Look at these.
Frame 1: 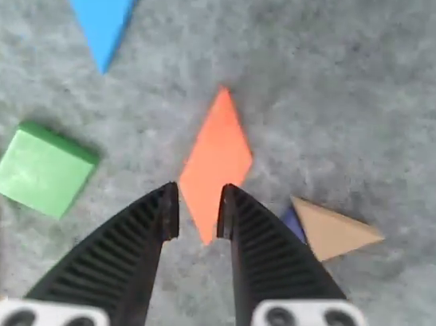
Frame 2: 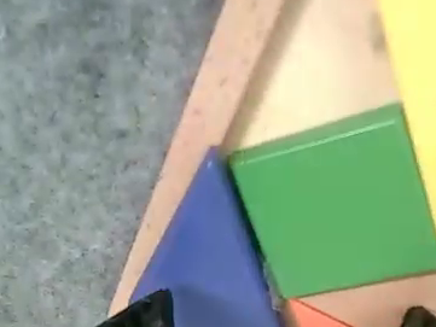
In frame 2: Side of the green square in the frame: right.
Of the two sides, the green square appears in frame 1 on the left.
